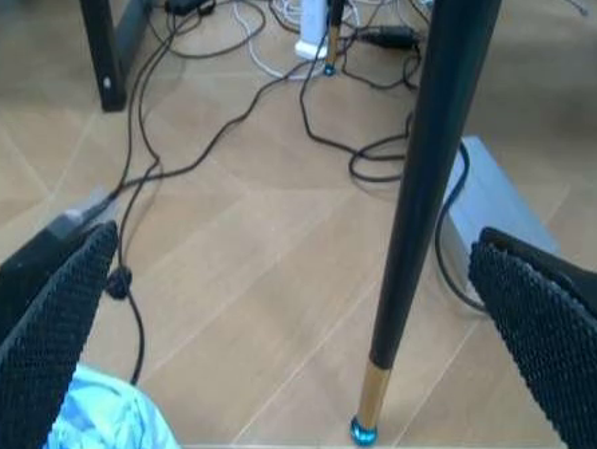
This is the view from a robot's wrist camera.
(1) how far away is pixel (554, 383) from the camera in this shot
Answer in a sentence.
Solution: The distance from the camera to pixel (554, 383) is 100mm.
(2) Can you see whether pixel (261, 440) or pixel (513, 32) is farther from the camera? Answer in a sentence.
Solution: Of the two, pixel (261, 440) and pixel (513, 32), the farther is pixel (513, 32).
(3) What distance is pixel (244, 321) from the camera at? Answer in a sentence.
Solution: The picture puts pixel (244, 321) at a depth of 639mm.
(4) i need the depth for pixel (429, 396)
Answer in a sentence.
Solution: From the viewpoint of this photo, pixel (429, 396) is 573mm away.
(5) Quick one: pixel (154, 85) or pixel (76, 409), which is farther out from the camera? Answer in a sentence.
Solution: Out of pixel (76, 409) and pixel (154, 85), the one further from the camera is pixel (154, 85).
(6) What is the Euclidean distance between pixel (76, 409) and pixel (154, 85)? Answer in a sentence.
Solution: Between pixel (76, 409) and pixel (154, 85), the distance is 908mm.
